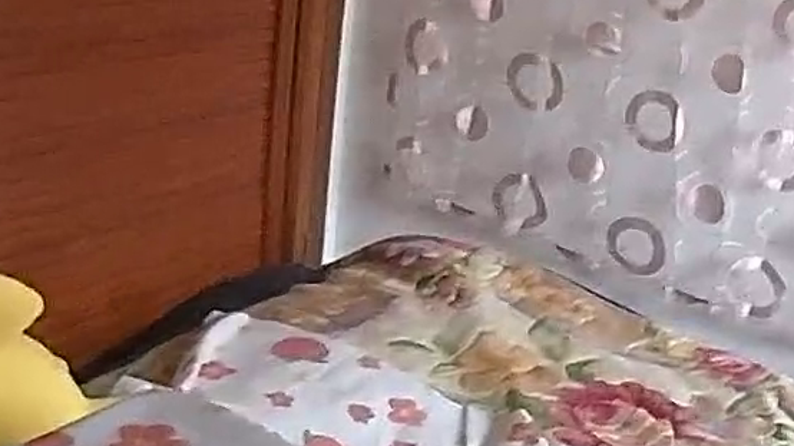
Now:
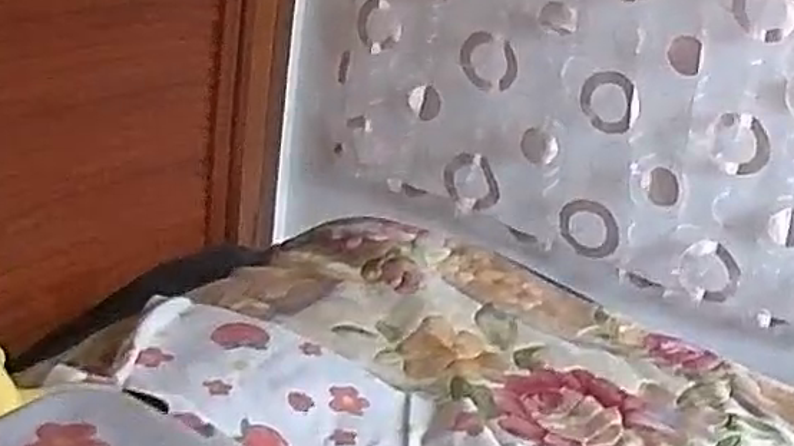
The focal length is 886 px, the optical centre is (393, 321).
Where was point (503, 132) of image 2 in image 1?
[550, 152]
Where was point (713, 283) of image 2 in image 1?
[758, 298]
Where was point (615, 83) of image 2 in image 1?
[660, 102]
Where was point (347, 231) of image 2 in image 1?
[402, 249]
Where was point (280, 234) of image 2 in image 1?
[332, 253]
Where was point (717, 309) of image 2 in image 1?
[763, 323]
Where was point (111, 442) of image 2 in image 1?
[191, 442]
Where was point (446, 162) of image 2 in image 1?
[494, 182]
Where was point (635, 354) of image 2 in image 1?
[685, 367]
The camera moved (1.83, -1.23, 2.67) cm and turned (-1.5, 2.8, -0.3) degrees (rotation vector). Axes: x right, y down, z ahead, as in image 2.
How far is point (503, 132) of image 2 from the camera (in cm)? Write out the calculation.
In image 1: (550, 152)
Lens distortion: small
With the camera's turn undone = (550, 152) rotated by (1.5, -2.8, 0.3) degrees = (507, 130)
Shift in x = 507 − 503 = 4 px, too small to triangulate
Depth by eye ≈ 218.5 cm
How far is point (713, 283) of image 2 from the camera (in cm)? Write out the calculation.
In image 1: (758, 298)
Lens distortion: too large to triangulate
Depth by eye ≈ 205.1 cm
